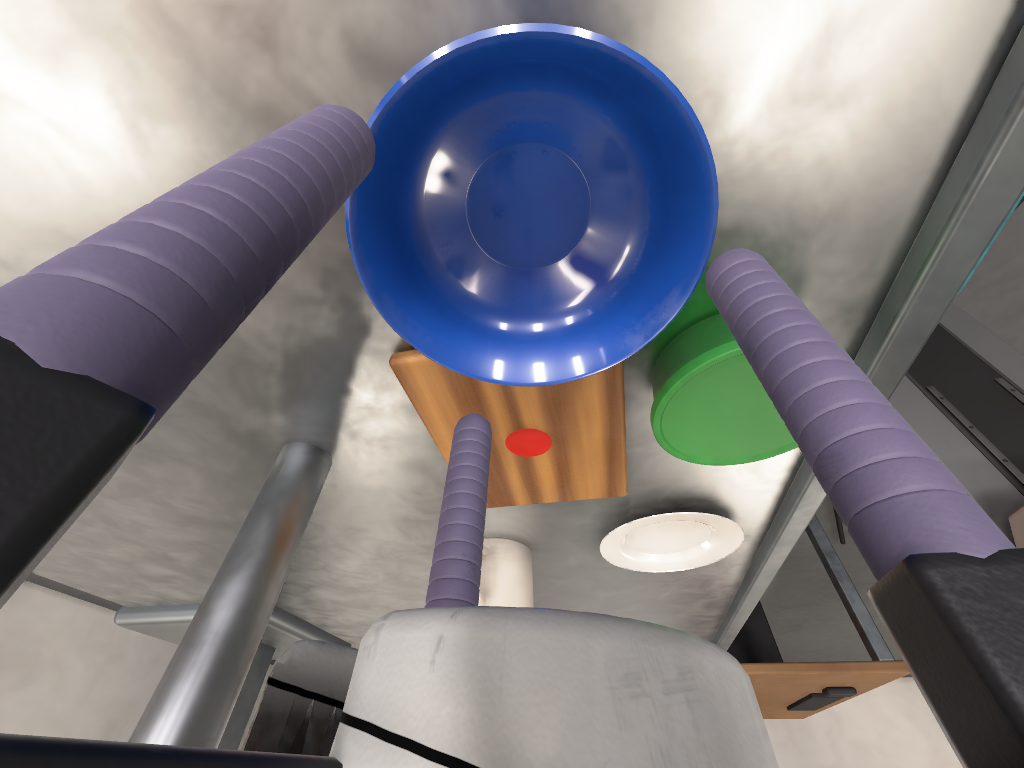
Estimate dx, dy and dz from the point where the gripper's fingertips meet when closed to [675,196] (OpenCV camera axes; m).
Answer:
(0.076, -0.061, 0.055)

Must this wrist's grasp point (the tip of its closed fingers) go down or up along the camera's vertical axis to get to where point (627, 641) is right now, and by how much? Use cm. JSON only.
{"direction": "down", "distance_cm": 5.4}

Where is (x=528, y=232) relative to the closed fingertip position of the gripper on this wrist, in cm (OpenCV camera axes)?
(0.7, -6.2, 10.3)

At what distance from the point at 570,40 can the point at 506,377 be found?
0.531 feet

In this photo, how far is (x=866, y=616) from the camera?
5.583 feet

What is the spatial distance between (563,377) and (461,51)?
0.163 metres

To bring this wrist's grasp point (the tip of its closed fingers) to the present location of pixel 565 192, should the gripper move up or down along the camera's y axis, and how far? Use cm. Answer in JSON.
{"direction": "up", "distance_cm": 7.8}

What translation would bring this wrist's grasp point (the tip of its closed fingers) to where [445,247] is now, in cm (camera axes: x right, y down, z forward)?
(-4.3, -5.3, 10.2)

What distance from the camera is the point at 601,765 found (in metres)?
0.032

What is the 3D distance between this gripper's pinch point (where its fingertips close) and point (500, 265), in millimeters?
127

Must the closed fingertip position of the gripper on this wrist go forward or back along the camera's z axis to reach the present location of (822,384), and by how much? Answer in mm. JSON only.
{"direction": "back", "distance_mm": 59}

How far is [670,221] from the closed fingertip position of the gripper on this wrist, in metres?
0.115

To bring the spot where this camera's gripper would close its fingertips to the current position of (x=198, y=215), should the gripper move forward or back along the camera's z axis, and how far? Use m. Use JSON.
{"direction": "back", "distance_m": 0.087}

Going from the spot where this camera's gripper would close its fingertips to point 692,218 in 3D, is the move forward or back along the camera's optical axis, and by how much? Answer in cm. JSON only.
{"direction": "forward", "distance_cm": 4.8}

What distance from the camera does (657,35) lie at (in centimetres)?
18.2

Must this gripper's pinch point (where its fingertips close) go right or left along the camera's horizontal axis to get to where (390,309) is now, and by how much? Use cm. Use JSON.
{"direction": "left", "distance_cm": 6.9}

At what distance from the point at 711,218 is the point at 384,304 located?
162 mm

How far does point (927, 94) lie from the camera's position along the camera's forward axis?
0.639 feet

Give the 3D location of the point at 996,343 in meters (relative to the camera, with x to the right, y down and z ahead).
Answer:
(0.845, -0.071, 0.697)

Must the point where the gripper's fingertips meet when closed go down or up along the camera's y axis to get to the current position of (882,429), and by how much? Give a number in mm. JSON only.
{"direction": "down", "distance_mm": 37}
